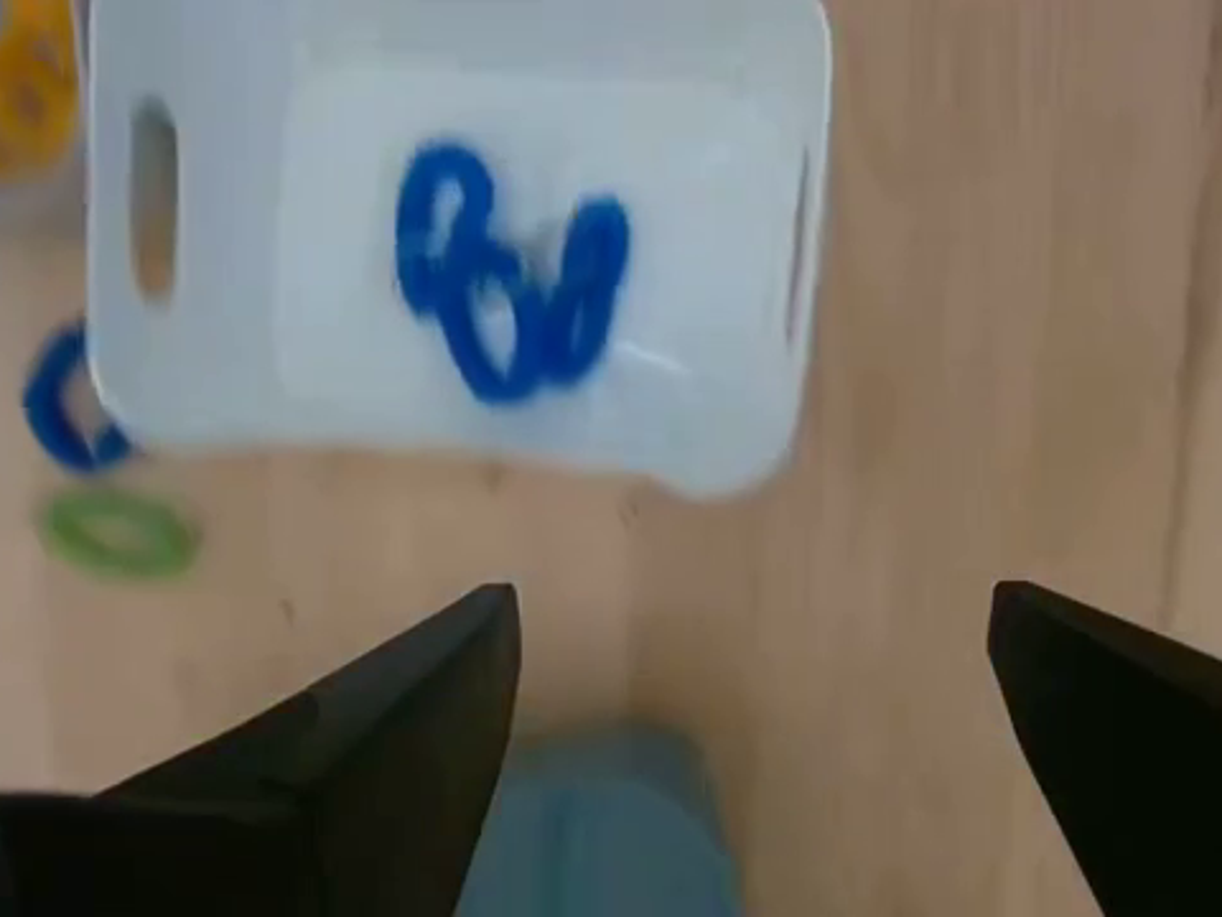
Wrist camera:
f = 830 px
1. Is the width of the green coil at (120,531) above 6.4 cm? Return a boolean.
false
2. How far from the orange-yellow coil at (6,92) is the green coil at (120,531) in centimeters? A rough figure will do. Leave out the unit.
16
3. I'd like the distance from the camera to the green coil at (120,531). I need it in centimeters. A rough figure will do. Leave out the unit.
31
